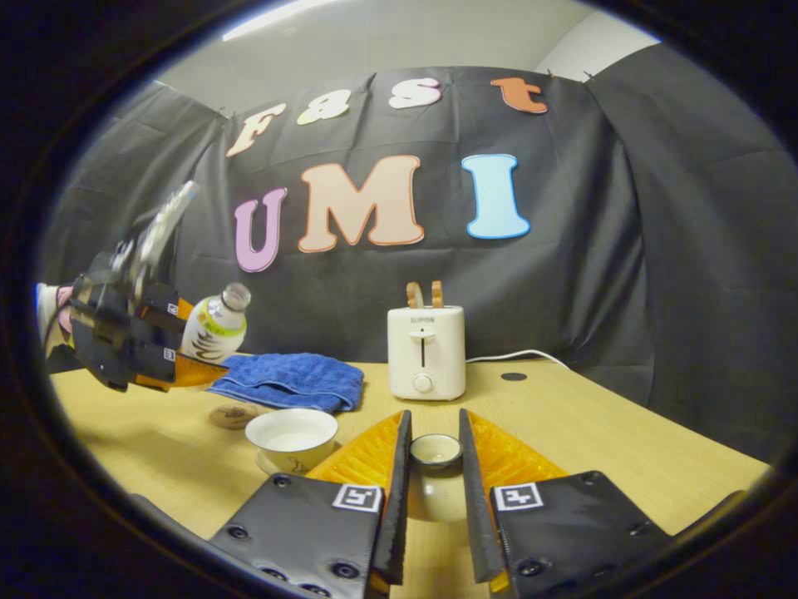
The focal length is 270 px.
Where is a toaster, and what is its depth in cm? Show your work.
Pixel: (426, 351)
Edges: (388, 354), (464, 352)
Span in the image = √((464 - 388)² + (354 - 352)²) = 76 px
Real span ≈ 13.7 cm
Distance = focal length × real span / span in the image = 270 × 13.7 / 76 = 48.7 cm
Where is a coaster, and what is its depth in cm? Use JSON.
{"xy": [230, 415], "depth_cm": 27.4}
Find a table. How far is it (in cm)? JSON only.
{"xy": [570, 416], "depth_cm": 33.6}
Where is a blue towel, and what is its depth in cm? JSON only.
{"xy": [292, 379], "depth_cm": 41.3}
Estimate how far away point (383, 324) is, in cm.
80.8
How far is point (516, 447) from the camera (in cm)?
9.9
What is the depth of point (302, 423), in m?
0.22
